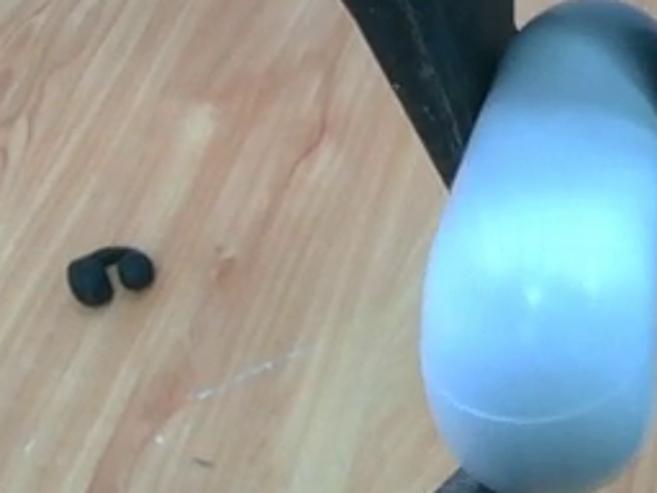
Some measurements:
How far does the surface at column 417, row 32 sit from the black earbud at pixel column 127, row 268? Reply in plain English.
The distance from the black earbud at pixel column 127, row 268 to the surface at column 417, row 32 is 290 mm.
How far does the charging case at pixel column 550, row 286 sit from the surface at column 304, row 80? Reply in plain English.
The distance from the surface at column 304, row 80 to the charging case at pixel column 550, row 286 is 348 mm.
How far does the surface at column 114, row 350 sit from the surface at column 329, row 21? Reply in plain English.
The distance from the surface at column 329, row 21 to the surface at column 114, row 350 is 153 mm.
